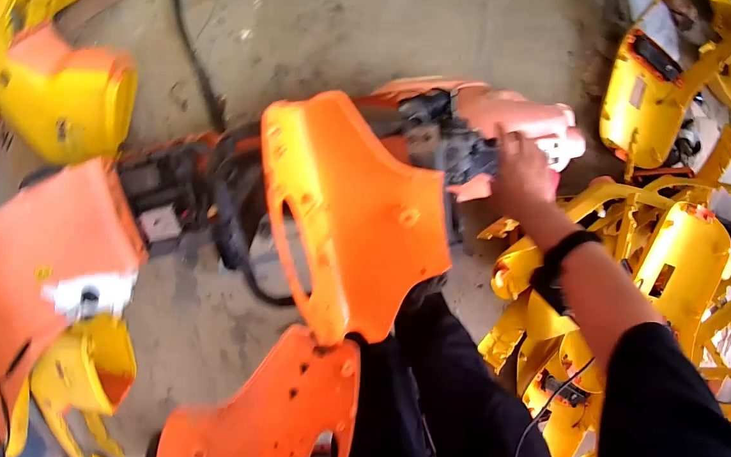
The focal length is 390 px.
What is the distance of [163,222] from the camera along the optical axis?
81.4 cm

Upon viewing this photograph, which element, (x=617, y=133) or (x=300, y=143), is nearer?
(x=300, y=143)

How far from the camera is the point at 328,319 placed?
469mm

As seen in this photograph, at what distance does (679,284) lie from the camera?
84.3 centimetres

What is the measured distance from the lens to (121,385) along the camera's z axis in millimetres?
1059

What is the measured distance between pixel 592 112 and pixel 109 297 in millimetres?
1246

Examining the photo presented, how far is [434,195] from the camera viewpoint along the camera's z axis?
1.381 ft

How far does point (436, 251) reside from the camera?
0.437m

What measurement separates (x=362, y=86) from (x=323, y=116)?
0.696m

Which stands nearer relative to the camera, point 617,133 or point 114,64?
point 114,64

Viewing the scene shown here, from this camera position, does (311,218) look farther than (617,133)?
No

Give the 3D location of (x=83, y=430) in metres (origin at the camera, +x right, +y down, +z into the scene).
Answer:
(-1.269, 0.871, 1.240)

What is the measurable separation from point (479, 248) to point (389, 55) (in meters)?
0.605

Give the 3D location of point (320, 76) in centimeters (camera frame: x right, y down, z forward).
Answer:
(-11.8, -40.7, 98.5)

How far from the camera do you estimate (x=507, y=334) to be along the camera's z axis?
2.991 ft

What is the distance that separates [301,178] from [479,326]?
89.7cm

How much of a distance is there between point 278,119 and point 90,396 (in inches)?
43.84

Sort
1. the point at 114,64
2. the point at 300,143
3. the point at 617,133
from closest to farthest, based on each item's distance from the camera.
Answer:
the point at 300,143 → the point at 114,64 → the point at 617,133

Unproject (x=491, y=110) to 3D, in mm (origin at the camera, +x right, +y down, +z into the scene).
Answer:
(208, -198, 609)

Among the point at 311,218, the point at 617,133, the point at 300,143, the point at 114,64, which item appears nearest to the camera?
the point at 300,143

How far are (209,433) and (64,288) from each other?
32.3 centimetres

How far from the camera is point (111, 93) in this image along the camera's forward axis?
745 mm

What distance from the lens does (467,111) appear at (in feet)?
1.950
